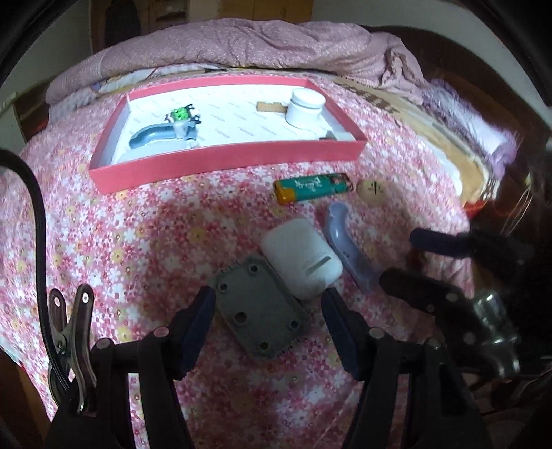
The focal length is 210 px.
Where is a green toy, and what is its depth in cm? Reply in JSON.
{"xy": [178, 116], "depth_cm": 19.3}
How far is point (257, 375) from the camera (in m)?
0.11
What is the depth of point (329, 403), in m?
0.10
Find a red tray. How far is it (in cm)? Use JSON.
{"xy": [220, 163], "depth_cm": 17.6}
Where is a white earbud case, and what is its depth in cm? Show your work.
Location: (301, 258)
Endpoints: (277, 274), (325, 240)
Size in the image = sqrt((325 - 277)^2 + (274 - 240)^2) = 59 px
Real size: about 4.1 cm
Depth = focal length * real size / size in the image = 210 * 4.1 / 59 = 14.6 cm
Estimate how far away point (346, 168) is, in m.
0.21
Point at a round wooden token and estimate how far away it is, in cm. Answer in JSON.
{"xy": [371, 193], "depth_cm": 18.9}
